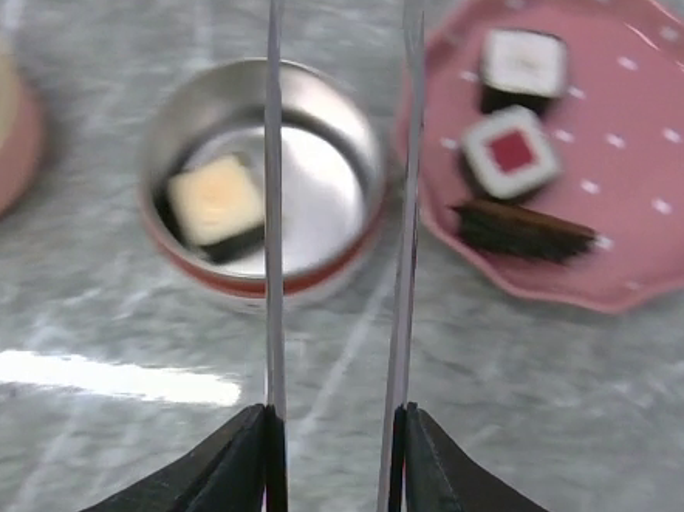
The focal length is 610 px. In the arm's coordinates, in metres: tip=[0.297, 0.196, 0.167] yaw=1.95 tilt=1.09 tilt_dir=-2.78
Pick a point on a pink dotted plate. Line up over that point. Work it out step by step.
Pink dotted plate: at (650, 127)
Spot straight below the gripper: (338, 453)
Offset right in the picture ≈ 0.174 m
Offset up in the picture ≈ 0.180 m
Picture right, in the arm's axes = (cos(yaw), sin(yaw)) = (cos(1.95), sin(1.95)) = (-0.370, 0.929)
Picture up, in the arm's axes = (-sin(yaw), cos(yaw)) = (-0.929, -0.370)
Move = offset right · picture right + offset up · picture up = 0.174 · (-0.370, 0.929) + 0.180 · (-0.929, -0.370) = (-0.232, 0.095) m
New position = tip + move = (0.297, 0.196) + (-0.232, 0.095) = (0.065, 0.291) m
Length of the move = √((-0.232)² + 0.095²) = 0.251 m
Lined up already (within 0.02 m)? 0.251 ≥ 0.02, so no
